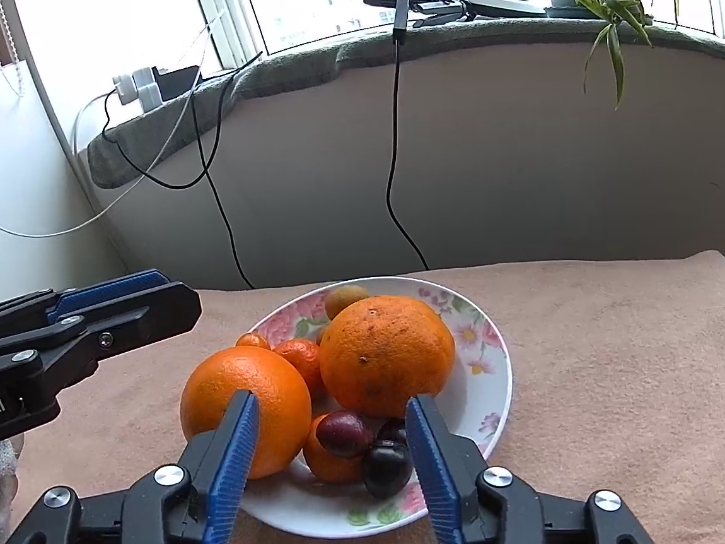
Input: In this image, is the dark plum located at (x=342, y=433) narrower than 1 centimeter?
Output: no
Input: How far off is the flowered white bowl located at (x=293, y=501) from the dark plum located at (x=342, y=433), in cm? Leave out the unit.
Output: 4.8
